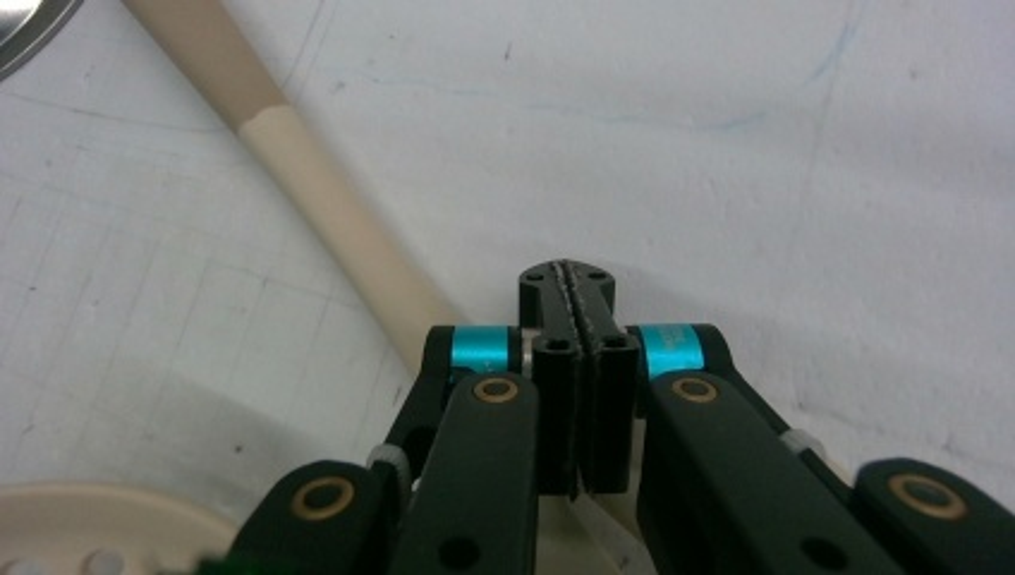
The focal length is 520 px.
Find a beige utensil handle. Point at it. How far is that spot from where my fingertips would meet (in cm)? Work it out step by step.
Where the fingertips would meet: pixel (549, 316), depth ≈ 11.2 cm
Beige utensil handle: pixel (192, 27), depth ≈ 14.9 cm
Ahead = object depth − fingertip depth = 14.9 − 11.2 = 3.7 cm
Right of the fingertips ≈ -10.0 cm
Down from the fingertips ≈ -8.1 cm
Distance = √(ahead² + right² + down²) = √(3.7² + (-10.0)² + (-8.1)²) = 13.4 cm
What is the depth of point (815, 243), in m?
0.108
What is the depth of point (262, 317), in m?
0.134
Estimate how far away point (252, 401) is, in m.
0.131
